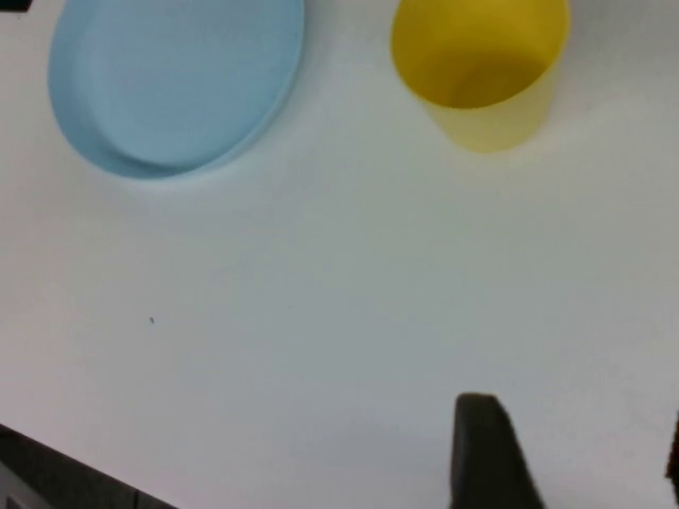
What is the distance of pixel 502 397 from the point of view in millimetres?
343

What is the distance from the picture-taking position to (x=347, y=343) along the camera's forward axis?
376 mm

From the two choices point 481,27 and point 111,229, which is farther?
point 111,229

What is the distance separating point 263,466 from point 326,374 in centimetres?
6.6

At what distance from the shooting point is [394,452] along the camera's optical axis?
35.8 centimetres

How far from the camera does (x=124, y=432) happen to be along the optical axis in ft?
1.37

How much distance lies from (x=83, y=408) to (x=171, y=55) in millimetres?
248

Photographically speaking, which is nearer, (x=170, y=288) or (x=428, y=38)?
(x=428, y=38)

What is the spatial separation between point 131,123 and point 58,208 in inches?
3.21

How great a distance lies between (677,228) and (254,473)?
10.60 inches

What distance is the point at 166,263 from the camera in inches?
16.75

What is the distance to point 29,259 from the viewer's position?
18.31 inches

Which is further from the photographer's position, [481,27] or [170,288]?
[170,288]

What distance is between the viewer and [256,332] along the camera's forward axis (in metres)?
0.40

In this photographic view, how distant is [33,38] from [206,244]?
23.1 centimetres

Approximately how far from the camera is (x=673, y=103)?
33.6cm

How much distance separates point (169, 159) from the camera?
17.04 inches

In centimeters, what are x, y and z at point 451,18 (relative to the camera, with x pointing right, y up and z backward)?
(6.2, 12.6, -33.3)

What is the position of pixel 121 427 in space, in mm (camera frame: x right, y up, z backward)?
(-136, -108, -419)

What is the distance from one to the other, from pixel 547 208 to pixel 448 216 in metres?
0.05

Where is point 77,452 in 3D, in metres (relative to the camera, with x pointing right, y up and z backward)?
(-0.167, -0.126, -0.427)
